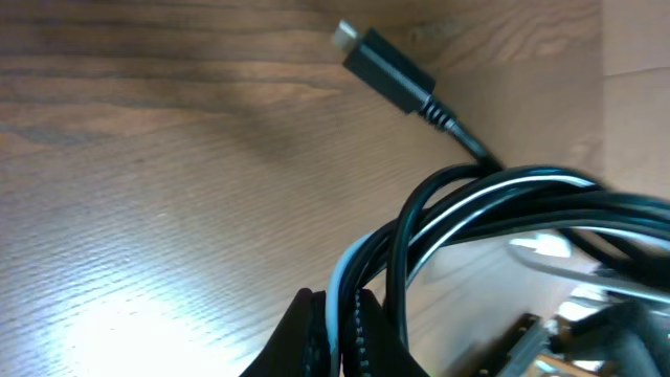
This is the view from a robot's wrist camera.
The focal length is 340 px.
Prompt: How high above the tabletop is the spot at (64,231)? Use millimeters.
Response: Measured up from the tabletop, the spot at (64,231) is at 0 mm.

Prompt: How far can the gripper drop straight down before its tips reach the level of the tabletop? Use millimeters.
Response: To bring its tips level with the tabletop, the hand must descend 162 mm.

